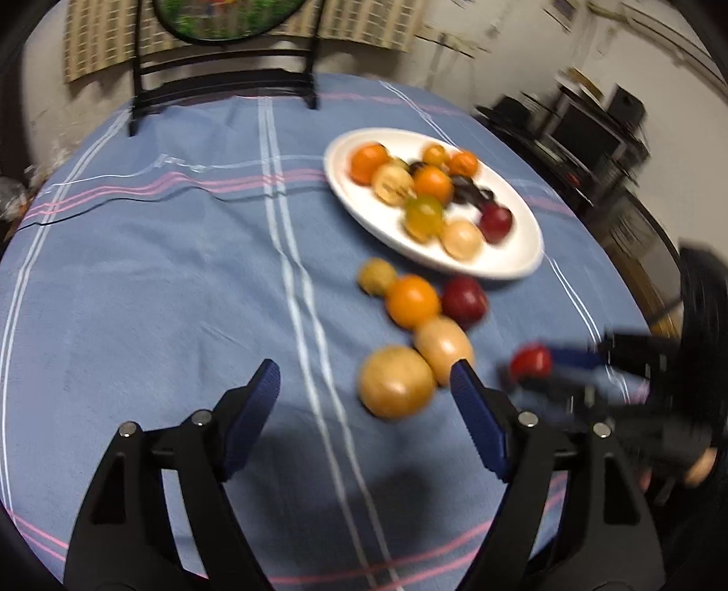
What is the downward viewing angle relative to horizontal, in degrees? 54
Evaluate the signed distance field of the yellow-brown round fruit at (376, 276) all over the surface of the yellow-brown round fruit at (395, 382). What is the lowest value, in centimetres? 4.8
